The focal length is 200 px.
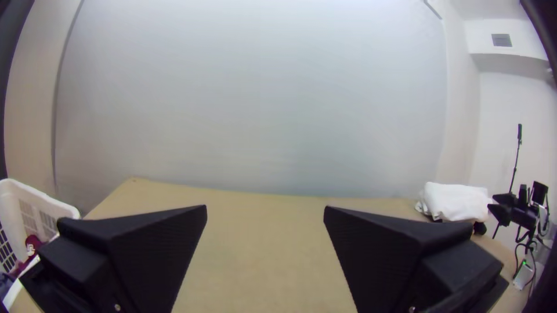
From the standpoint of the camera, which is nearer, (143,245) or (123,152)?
(143,245)

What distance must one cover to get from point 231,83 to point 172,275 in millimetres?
538

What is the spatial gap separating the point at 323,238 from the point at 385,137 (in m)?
0.579

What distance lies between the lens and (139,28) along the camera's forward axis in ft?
1.355

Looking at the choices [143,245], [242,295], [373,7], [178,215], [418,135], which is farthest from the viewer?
[418,135]

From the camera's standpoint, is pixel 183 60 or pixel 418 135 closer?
pixel 183 60

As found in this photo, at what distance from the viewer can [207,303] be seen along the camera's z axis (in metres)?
0.175

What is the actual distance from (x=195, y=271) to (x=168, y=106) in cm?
44.9

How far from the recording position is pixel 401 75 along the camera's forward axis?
652mm

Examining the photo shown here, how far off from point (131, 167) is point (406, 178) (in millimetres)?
1151

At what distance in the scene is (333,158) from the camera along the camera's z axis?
26.39 inches

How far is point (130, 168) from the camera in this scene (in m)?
0.515

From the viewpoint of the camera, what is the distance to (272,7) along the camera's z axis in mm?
489

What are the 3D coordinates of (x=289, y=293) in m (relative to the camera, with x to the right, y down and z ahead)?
(0.031, 0.168, 0.212)

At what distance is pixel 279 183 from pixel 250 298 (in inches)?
18.17

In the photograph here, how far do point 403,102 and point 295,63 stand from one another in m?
0.528

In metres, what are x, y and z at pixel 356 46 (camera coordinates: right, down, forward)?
(0.329, -0.408, 0.578)

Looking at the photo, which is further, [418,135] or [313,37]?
[418,135]

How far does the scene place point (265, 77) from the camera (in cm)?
54.8

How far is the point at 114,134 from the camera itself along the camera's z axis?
18.85 inches

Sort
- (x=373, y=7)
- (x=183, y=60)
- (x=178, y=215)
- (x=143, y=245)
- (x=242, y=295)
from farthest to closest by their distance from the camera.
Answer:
1. (x=373, y=7)
2. (x=183, y=60)
3. (x=242, y=295)
4. (x=178, y=215)
5. (x=143, y=245)

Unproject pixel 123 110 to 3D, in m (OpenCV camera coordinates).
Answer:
(-0.414, -0.146, 0.471)

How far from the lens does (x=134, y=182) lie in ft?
1.361
